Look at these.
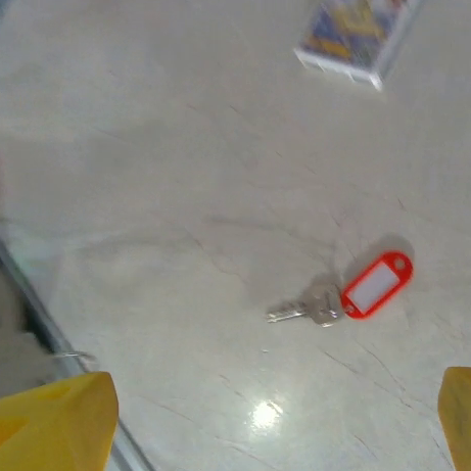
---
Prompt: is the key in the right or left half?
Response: right

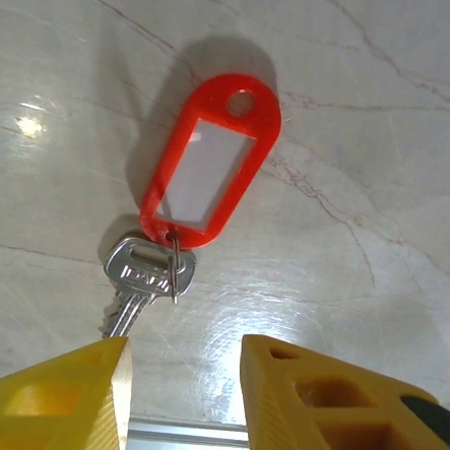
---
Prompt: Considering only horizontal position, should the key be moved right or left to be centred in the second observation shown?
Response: right

